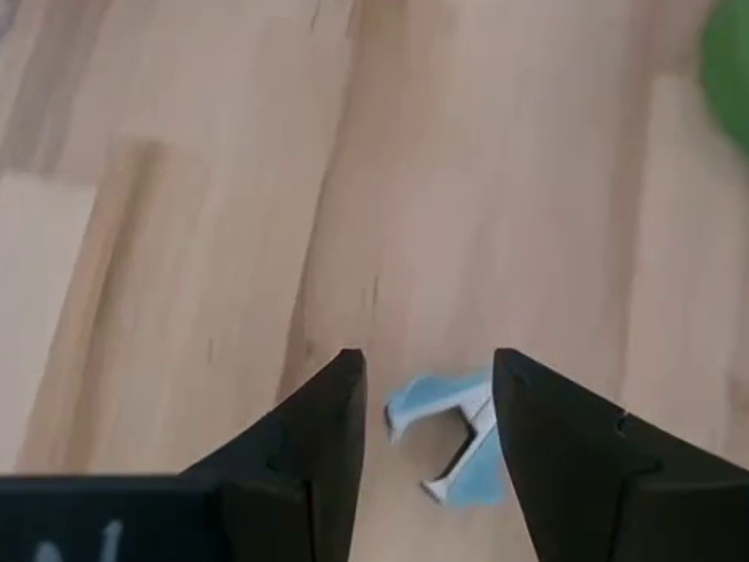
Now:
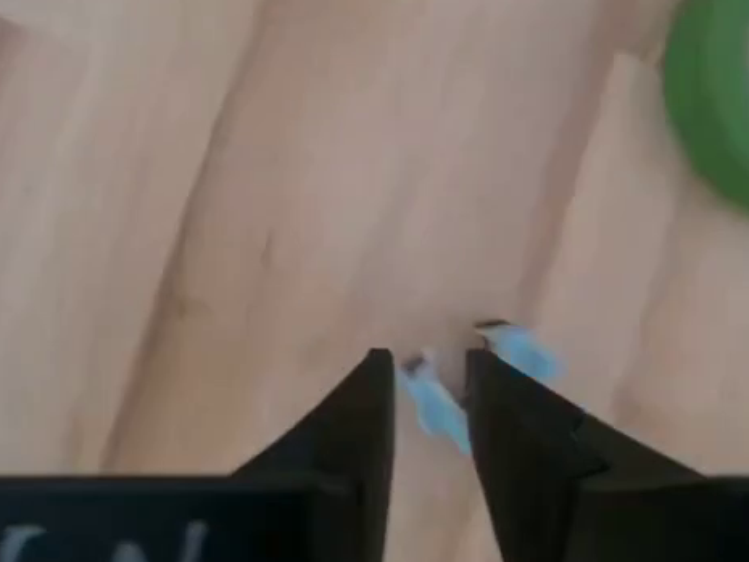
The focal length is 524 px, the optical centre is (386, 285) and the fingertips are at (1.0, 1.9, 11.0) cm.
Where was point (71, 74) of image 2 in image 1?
[204, 177]
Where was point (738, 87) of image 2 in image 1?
out of view
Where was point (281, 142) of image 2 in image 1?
[375, 205]
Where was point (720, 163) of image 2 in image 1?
out of view
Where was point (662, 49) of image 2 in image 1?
[698, 63]
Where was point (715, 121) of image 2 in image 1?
out of view
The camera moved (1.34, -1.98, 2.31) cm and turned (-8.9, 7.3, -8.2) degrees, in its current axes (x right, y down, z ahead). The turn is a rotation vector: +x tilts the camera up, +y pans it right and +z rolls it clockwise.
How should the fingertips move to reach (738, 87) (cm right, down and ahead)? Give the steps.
Match in image 1: out of view, so can't triangulate
Depth: about 19.1 cm
Right of the camera: about 13.0 cm
Down from the camera: about -7.3 cm
Offset = (right, down, depth) - fingertips = (13.0, -7.3, 19.1) - (1.0, 1.9, 11.0) = (12.0, -9.2, 8.1) cm
Between the fingers? no
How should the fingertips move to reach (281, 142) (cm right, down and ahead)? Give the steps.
Match in image 1: (375, 205)
Lens distortion: small
Without the rotation = (375, 205) rotated by (8.9, -7.3, 8.2) degrees = (324, 112)
Shift in x = 324 - 281 = 43 px
Pixels from centre = 324 - 386 = -62 px
Depth = (focal length * move right - pixels from centre * move ahead) / shift = (524 * 1.34 - (-62) * 2.31) / 43 = (702.16 - (-143.22)) / 43 = 845.38 / 43 = 19.7 cm
Right of the camera = (x - centre x) * depth / focal length = (281 - 386) * 19.7 / 524 = -3.9 cm
Down from the camera = (y - centre y) * depth / focal length = (142 - 285) * 19.7 / 524 = -5.4 cm
Offset = (right, down, depth) - fingertips = (-3.9, -5.4, 19.7) - (1.0, 1.9, 11.0) = (-4.9, -7.3, 8.7) cm
Between the fingers? no
